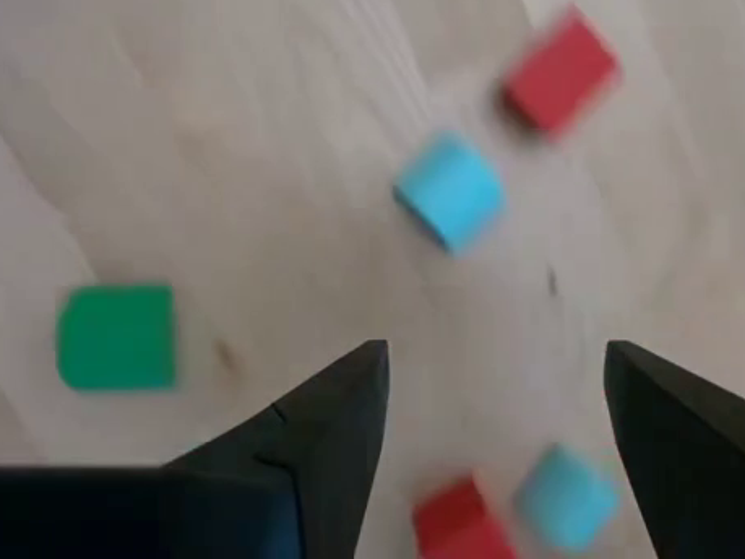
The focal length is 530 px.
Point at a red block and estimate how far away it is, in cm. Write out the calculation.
Position in the image: (562, 73)
Opposite edges: (524, 115), (600, 39)
Apparent size = √((600 − 524)² + (115 − 39)²) = 107 px
Real size ≈ 4.0 cm
Distance = focal length × real size ÷ apparent size = 530 × 4.0 ÷ 107 = 19.8 cm
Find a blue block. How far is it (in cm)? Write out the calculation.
Position in the image: (447, 186)
Opposite edges: (419, 157), (487, 225)
Apparent size = √((487 − 419)² + (225 − 157)²) = 96 px
Real size ≈ 3.6 cm
Distance = focal length × real size ÷ apparent size = 530 × 3.6 ÷ 96 = 19.9 cm
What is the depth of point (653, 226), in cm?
22.3
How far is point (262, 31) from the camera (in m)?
0.190
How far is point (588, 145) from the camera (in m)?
0.215
